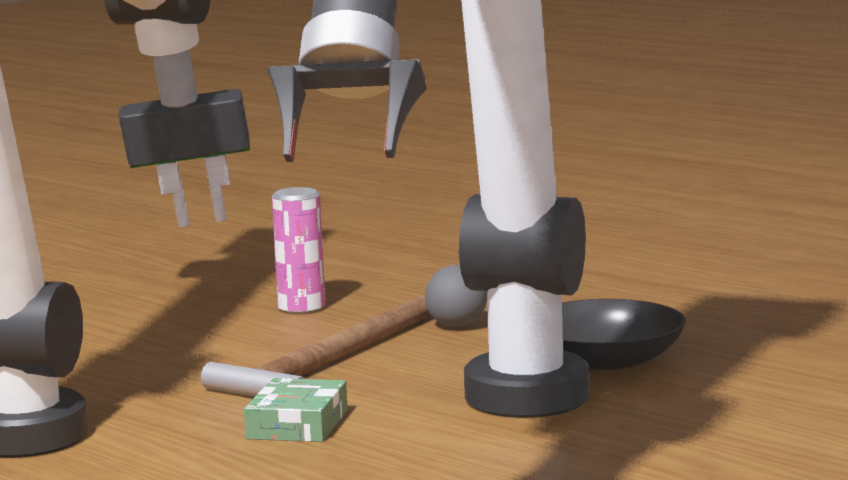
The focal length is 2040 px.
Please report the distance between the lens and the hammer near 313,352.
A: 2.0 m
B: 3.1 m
A
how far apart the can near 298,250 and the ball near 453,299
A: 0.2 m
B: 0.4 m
A
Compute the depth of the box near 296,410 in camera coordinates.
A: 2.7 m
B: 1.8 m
B
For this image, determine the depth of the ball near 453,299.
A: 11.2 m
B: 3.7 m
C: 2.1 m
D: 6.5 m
C
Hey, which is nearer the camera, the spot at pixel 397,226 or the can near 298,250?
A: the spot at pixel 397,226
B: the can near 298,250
B
